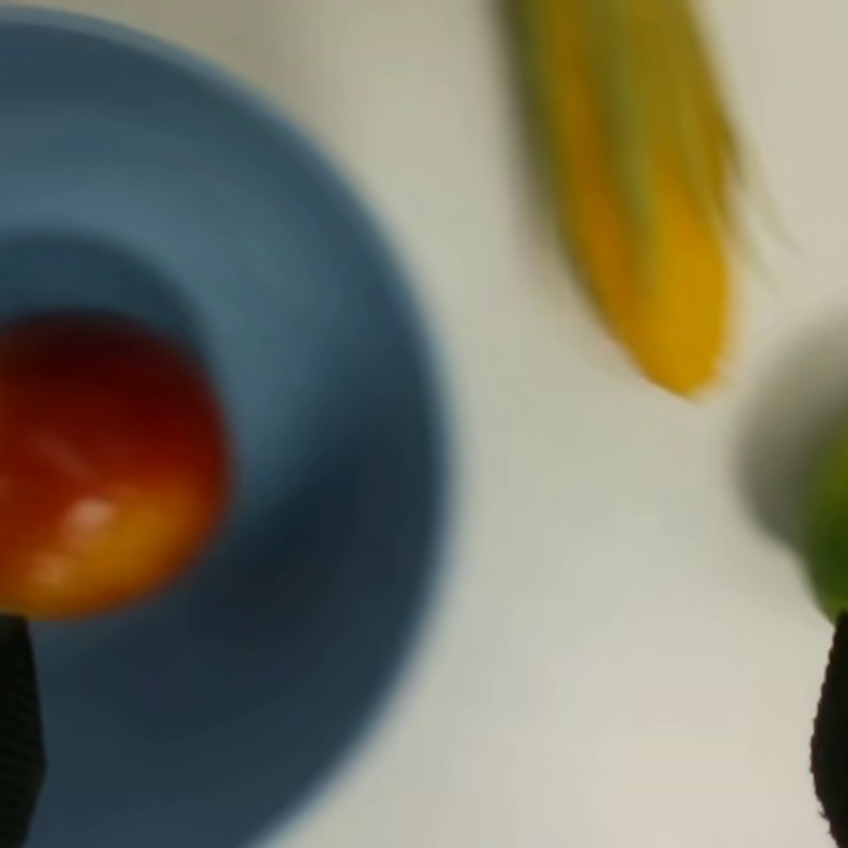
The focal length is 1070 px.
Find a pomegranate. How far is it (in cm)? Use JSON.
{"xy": [60, 463], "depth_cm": 23.7}
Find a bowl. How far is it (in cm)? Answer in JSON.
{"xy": [371, 354], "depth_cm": 26.5}
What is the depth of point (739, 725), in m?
0.336
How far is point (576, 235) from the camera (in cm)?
28.7
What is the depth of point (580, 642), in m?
0.331
